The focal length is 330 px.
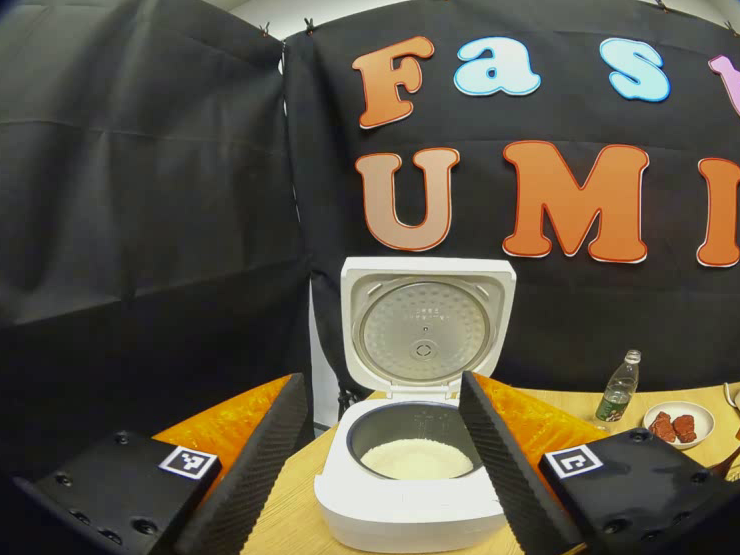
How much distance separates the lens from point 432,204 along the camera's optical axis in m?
0.83

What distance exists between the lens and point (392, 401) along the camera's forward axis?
479 mm

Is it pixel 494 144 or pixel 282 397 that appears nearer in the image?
pixel 282 397

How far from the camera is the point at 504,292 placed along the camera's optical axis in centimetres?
40.7

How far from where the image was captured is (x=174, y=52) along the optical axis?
53.9 cm

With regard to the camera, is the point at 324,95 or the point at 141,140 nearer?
the point at 141,140

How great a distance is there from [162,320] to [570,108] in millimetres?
1087

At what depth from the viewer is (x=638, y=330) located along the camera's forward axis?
55.1 cm

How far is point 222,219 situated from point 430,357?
24.89 inches

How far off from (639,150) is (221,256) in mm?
1057

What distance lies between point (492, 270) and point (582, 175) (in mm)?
443

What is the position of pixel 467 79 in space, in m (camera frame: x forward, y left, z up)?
(0.683, -0.266, 0.604)

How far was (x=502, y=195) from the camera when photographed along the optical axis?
704 mm

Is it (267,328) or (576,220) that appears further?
(267,328)

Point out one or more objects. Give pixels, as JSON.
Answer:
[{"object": "white rice cooker", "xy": [415, 511]}, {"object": "small water bottle", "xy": [616, 385]}, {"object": "wooden table", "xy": [296, 547]}]

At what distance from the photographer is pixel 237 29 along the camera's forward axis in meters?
0.74

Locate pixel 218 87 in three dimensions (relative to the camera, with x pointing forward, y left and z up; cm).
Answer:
(72.6, 46.8, 63.8)

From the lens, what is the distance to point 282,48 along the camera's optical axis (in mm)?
992
